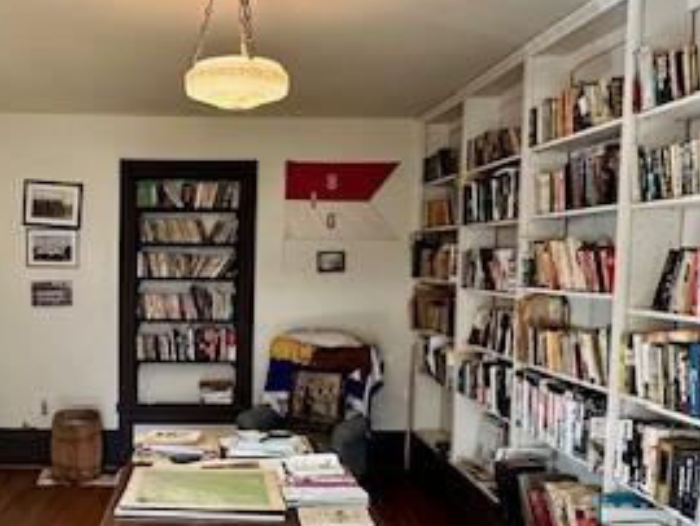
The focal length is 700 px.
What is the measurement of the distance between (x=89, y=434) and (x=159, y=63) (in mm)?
2269

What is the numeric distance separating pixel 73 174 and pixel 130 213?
46 centimetres

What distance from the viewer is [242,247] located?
4.64 meters

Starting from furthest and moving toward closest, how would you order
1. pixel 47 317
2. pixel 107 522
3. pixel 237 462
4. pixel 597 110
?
pixel 47 317
pixel 597 110
pixel 237 462
pixel 107 522

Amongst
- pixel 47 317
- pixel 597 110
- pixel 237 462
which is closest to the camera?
pixel 237 462

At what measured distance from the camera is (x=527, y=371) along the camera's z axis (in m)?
3.34

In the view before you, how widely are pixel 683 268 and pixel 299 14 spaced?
5.32 ft

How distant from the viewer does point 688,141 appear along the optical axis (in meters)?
2.49

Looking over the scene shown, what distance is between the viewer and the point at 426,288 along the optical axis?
480 centimetres

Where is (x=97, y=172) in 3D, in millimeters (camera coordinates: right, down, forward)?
(-1684, -594, 4421)

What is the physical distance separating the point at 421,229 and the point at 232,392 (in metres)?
1.67

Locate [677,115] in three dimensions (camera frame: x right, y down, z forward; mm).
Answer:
(1038, -475, 2599)

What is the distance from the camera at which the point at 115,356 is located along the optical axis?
4.46 meters

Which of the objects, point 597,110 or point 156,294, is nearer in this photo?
point 597,110

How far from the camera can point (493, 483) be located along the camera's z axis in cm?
348

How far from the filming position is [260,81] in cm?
214

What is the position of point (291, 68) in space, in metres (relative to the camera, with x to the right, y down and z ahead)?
(-0.33, -0.96, 3.57)

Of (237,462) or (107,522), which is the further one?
(237,462)

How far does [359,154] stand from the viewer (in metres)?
4.84

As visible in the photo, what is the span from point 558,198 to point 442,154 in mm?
1510

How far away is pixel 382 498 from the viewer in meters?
4.22

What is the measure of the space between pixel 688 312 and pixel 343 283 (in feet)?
8.78

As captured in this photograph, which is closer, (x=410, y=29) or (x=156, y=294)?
(x=410, y=29)
